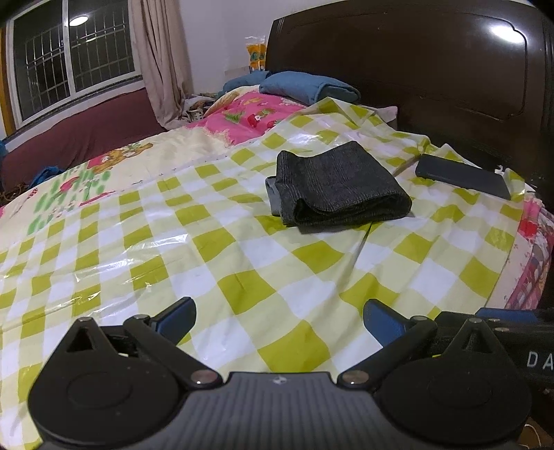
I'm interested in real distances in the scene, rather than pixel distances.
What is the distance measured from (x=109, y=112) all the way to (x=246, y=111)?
152.1 centimetres

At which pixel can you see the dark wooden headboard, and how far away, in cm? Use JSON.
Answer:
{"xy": [415, 69], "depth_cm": 61.1}

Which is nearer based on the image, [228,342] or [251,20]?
[228,342]

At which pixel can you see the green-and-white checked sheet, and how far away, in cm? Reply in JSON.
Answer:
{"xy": [242, 262], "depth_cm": 34.0}

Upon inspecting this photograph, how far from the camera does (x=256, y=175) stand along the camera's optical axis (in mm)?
597

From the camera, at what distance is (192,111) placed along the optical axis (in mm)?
1871

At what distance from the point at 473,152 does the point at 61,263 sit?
1044 mm

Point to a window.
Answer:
(76, 52)

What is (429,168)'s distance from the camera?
51.3cm

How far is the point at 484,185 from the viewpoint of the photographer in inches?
16.98

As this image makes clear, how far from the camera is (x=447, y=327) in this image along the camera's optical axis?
86 mm

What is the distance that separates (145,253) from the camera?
376 mm

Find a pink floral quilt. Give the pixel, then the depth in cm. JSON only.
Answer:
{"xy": [249, 114], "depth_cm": 84.4}

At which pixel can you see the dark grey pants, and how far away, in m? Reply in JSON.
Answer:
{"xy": [332, 183], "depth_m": 0.444}

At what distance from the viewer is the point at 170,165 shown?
2.312 ft

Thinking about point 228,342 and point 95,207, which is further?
point 95,207

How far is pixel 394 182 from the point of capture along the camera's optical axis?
400 millimetres

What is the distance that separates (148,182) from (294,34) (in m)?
1.046

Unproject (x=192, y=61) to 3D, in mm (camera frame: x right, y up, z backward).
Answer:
(-745, 1561, -1815)

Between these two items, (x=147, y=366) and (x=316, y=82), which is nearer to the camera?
(x=147, y=366)

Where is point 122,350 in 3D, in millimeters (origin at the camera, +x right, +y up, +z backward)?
(-60, -44, -81)

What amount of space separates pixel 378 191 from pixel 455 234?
0.133 meters

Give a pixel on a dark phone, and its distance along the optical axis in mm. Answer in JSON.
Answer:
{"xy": [464, 176], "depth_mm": 468}
